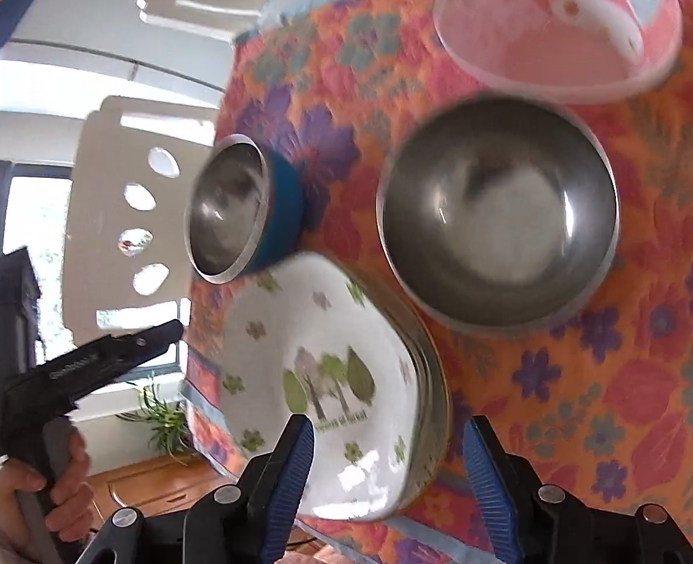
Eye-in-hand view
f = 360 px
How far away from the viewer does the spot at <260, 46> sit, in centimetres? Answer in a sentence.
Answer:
From the viewpoint of this photo, the spot at <260, 46> is 38.3 centimetres away.
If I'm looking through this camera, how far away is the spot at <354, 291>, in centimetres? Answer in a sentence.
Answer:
Measured from the camera, the spot at <354, 291> is 21.9 centimetres away.
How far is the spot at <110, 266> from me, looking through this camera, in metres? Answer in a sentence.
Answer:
The spot at <110, 266> has a depth from the camera of 0.450 metres.
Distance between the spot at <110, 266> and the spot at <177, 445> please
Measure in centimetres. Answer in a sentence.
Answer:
The vector from the spot at <110, 266> to the spot at <177, 445> has a length of 147.2 centimetres.
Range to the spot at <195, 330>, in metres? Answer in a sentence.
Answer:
The depth of the spot at <195, 330> is 0.430 metres.
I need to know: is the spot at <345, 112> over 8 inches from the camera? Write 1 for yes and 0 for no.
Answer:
1
